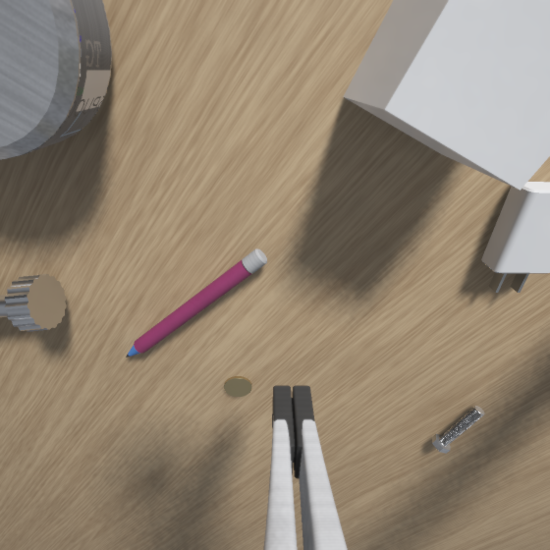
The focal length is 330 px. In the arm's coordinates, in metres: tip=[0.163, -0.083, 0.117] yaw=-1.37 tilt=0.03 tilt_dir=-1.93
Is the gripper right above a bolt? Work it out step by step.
Bolt: pixel (33, 302)
Going straight down, the gripper lands at: (280, 295)
Offset right in the picture ≈ -0.121 m
Offset up in the picture ≈ 0.012 m, ignoring height (the point only appears below the landing spot because of the viewpoint)
Picture right, in the arm's axes = (cos(yaw), sin(yaw)) = (cos(-1.37), sin(-1.37)) = (0.199, -0.980)
Picture up, in the arm's axes = (-sin(yaw), cos(yaw)) = (0.980, 0.199)
Move = offset right × picture right + offset up × picture up = -0.121 × (0.199, -0.980) + 0.012 × (0.980, 0.199) = (-0.012, 0.121) m
New position = tip + move = (0.163, -0.083) + (-0.012, 0.121) = (0.151, 0.038) m
Length of the move = √((-0.012)² + 0.121²) = 0.122 m
Lined up (within 0.02 m)? 0.122 ≥ 0.02, so no
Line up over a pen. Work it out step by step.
Pen: pixel (199, 302)
Going straight down, the gripper lands at: (280, 295)
Offset right in the picture ≈ -0.045 m
Offset up in the picture ≈ 0.002 m
Picture right, in the arm's axes = (cos(yaw), sin(yaw)) = (cos(-1.37), sin(-1.37)) = (0.199, -0.980)
Picture up, in the arm's axes = (-sin(yaw), cos(yaw)) = (0.980, 0.199)
Move = offset right × picture right + offset up × picture up = -0.045 × (0.199, -0.980) + 0.002 × (0.980, 0.199) = (-0.007, 0.044) m
New position = tip + move = (0.163, -0.083) + (-0.007, 0.044) = (0.156, -0.039) m
Length of the move = √((-0.007)² + 0.044²) = 0.045 m
Lined up already (within 0.02 m)? 0.045 ≥ 0.02, so no
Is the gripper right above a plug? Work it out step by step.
Plug: pixel (521, 236)
Going straight down, the gripper lands at: (280, 295)
Offset right in the picture ≈ 0.115 m
Offset up in the picture ≈ 0.045 m
Picture right, in the arm's axes = (cos(yaw), sin(yaw)) = (cos(-1.37), sin(-1.37)) = (0.199, -0.980)
Picture up, in the arm's axes = (-sin(yaw), cos(yaw)) = (0.980, 0.199)
Move = offset right × picture right + offset up × picture up = 0.115 × (0.199, -0.980) + 0.045 × (0.980, 0.199) = (0.067, -0.104) m
New position = tip + move = (0.163, -0.083) + (0.067, -0.104) = (0.230, -0.187) m
Length of the move = √(0.067² + (-0.104)²) = 0.124 m
Lined up (within 0.02 m)? 0.124 ≥ 0.02, so no
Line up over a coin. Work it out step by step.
Coin: pixel (238, 386)
Going straight down, the gripper lands at: (280, 295)
Offset right in the picture ≈ -0.027 m
Offset up in the picture ≈ -0.075 m
Picture right, in the arm's axes = (cos(yaw), sin(yaw)) = (cos(-1.37), sin(-1.37)) = (0.199, -0.980)
Picture up, in the arm's axes = (-sin(yaw), cos(yaw)) = (0.980, 0.199)
Move = offset right × picture right + offset up × picture up = -0.027 × (0.199, -0.980) + (-0.075) × (0.980, 0.199) = (-0.079, 0.012) m
New position = tip + move = (0.163, -0.083) + (-0.079, 0.012) = (0.084, -0.071) m
Length of the move = √((-0.079)² + 0.012²) = 0.080 m
Lined up already (within 0.02 m)? 0.080 ≥ 0.02, so no
